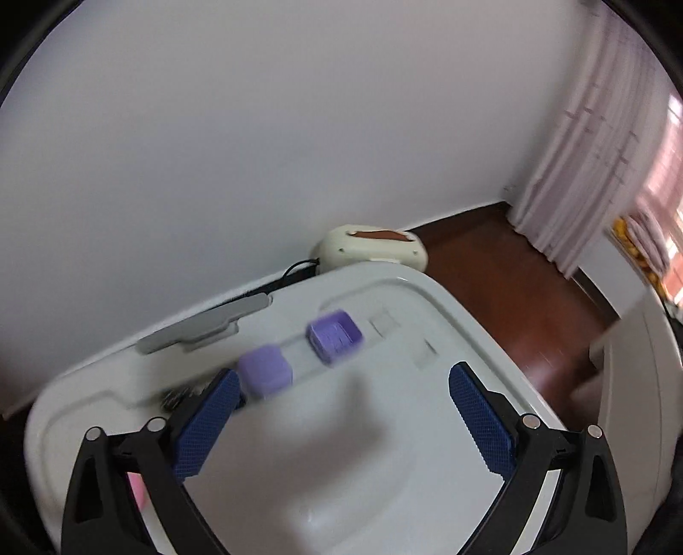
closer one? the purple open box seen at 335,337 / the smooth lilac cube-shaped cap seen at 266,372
The smooth lilac cube-shaped cap.
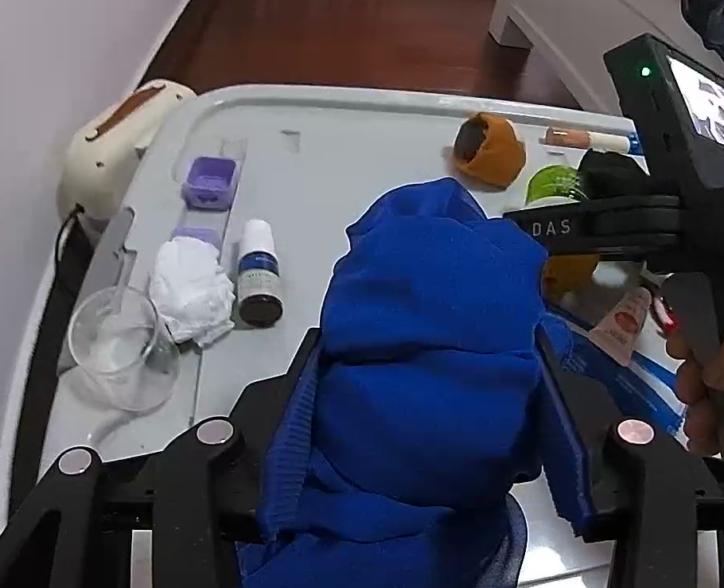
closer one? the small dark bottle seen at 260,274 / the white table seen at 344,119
The small dark bottle.
